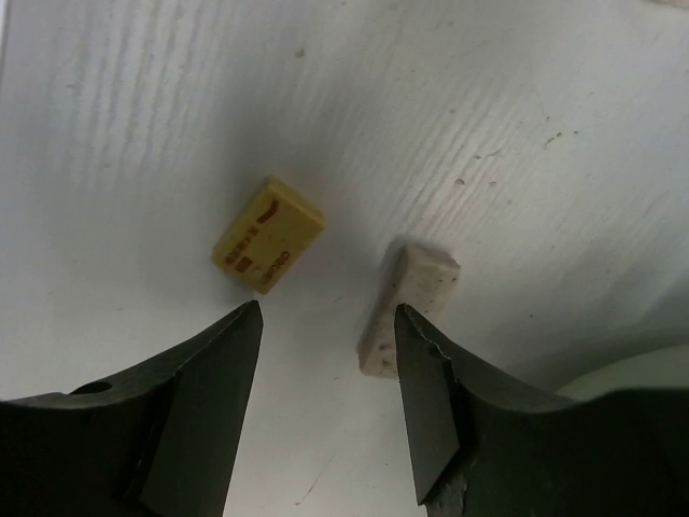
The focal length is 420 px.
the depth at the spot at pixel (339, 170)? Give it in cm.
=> 13.6 centimeters
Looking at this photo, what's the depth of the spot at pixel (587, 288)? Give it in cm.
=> 17.3 centimeters
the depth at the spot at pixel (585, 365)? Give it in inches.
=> 7.8 inches
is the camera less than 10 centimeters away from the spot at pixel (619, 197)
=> No
